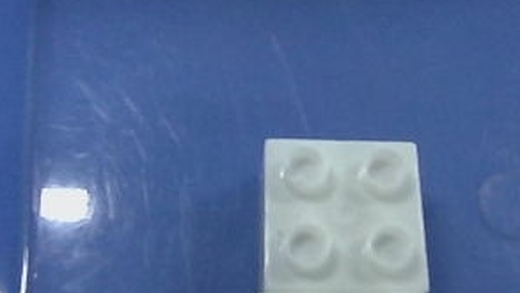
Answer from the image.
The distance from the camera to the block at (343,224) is 6 in.
